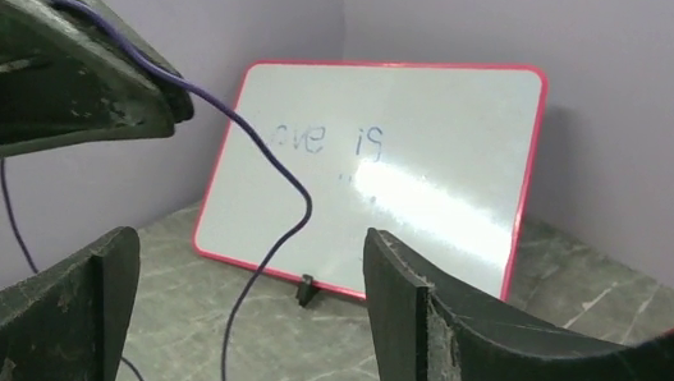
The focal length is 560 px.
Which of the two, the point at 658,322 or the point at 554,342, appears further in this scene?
the point at 658,322

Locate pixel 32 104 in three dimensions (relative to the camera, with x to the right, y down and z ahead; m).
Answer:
(-0.084, -0.024, 0.144)

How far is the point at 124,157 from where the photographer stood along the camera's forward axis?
77.6 centimetres

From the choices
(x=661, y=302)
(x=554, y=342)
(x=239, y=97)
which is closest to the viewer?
(x=554, y=342)

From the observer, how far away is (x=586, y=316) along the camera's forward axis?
0.66m

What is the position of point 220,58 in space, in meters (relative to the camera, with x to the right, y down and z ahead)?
(-0.176, -0.199, 0.817)

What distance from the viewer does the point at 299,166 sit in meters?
0.73

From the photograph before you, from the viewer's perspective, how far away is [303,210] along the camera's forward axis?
28.07 inches

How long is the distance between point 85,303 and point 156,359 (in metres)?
0.57

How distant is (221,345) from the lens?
638 millimetres

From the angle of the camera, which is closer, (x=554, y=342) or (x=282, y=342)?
(x=554, y=342)

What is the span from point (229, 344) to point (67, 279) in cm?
57.0

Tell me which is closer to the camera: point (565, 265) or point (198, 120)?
point (565, 265)

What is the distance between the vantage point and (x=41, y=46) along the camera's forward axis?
5.08 inches

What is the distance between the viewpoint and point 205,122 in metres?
0.84

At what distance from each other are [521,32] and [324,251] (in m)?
0.36

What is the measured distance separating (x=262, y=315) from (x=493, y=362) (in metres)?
0.63

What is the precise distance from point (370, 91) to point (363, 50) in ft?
0.77

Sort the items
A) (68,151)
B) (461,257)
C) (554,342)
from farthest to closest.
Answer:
(68,151) → (461,257) → (554,342)

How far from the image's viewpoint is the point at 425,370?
0.10 meters

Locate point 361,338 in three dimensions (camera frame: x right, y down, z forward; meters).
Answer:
(0.025, 0.167, 0.642)

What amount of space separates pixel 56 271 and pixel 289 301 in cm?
59.8

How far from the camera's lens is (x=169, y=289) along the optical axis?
71.6cm
